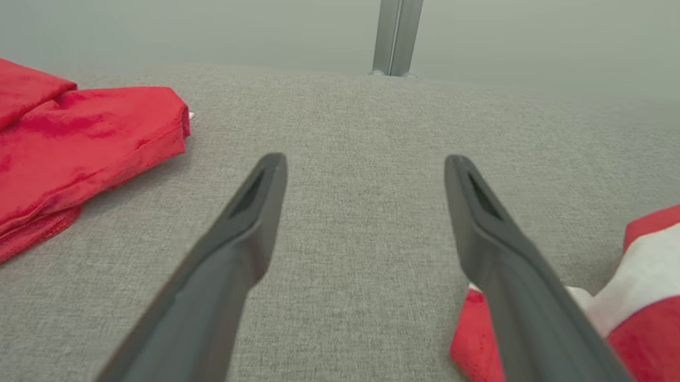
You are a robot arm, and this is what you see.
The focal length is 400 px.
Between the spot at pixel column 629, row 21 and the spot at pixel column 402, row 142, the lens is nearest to the spot at pixel column 402, row 142.
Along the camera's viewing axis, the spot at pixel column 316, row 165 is 28 cm out.
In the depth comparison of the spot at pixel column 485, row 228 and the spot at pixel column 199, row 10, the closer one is the spot at pixel column 485, row 228.
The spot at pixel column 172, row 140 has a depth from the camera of 25 cm.
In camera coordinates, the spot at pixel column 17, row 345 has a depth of 18 cm.
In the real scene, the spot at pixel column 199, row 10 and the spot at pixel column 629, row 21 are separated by 77 cm, point to point.
